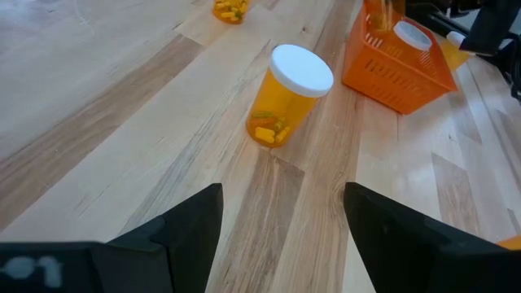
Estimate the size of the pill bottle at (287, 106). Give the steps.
Real size ~ 7.6 cm
Endpoints: (272, 146), (309, 51)
Apparent size = sqrt((309 - 272)**2 + (146 - 51)**2) = 102 px
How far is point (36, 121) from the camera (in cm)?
15.8
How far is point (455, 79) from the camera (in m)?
0.456
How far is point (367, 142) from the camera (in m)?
0.261
